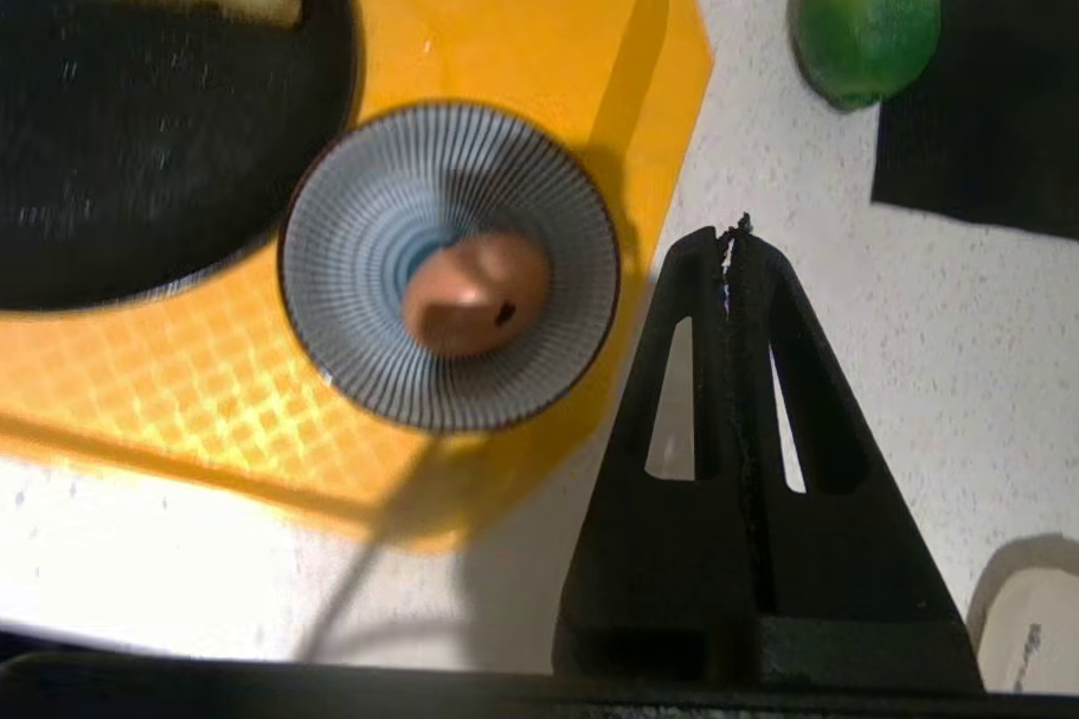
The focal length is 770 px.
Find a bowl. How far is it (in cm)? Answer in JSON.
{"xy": [361, 164], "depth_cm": 26.9}
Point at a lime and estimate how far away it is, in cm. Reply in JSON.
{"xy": [867, 12], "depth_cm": 33.8}
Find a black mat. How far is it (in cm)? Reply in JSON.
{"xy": [1073, 44], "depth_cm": 44.7}
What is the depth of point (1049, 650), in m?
0.34
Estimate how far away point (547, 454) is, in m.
0.32
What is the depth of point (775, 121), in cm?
38.0
